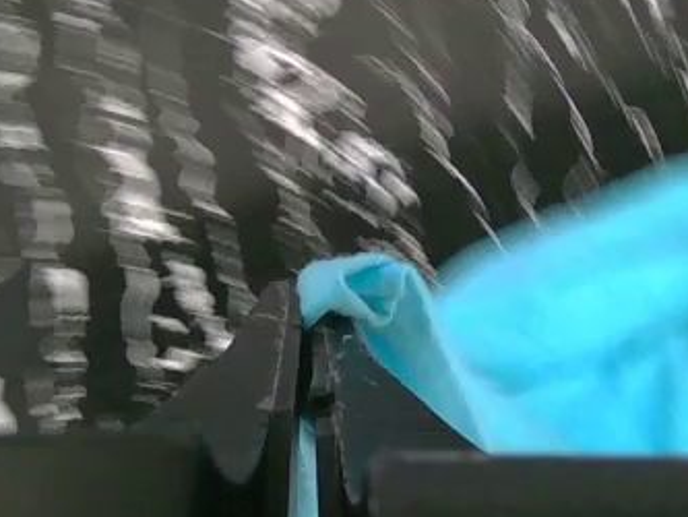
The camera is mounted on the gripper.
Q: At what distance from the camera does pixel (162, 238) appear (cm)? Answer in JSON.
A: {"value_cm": 46.8}
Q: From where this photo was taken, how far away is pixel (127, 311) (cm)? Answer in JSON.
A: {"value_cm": 45.9}
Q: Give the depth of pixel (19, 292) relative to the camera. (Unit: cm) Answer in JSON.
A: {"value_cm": 46.6}
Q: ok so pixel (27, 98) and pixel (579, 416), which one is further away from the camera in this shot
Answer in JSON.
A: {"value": "pixel (27, 98)"}
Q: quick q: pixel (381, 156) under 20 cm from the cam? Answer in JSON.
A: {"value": false}
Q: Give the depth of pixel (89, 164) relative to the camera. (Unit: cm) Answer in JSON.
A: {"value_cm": 48.3}
